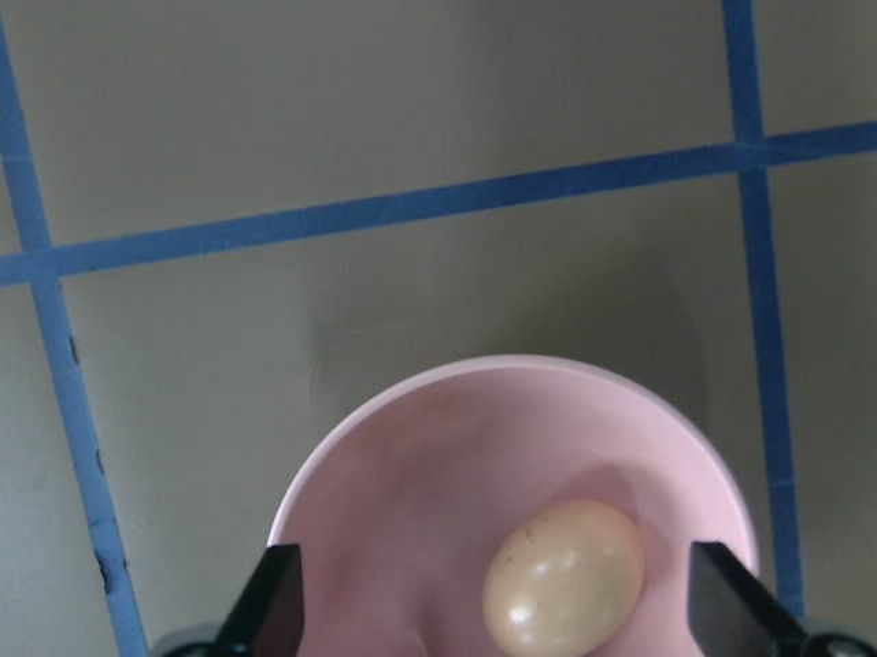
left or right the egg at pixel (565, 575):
Right
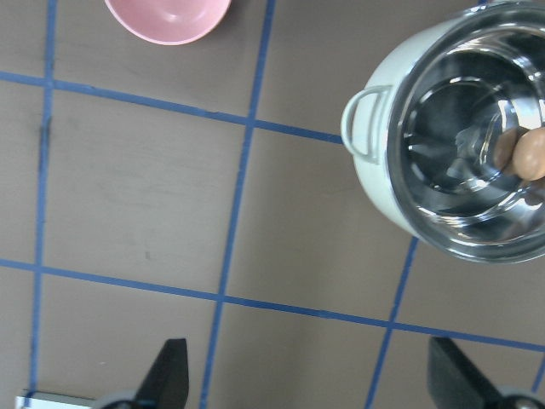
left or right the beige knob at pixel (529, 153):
Right
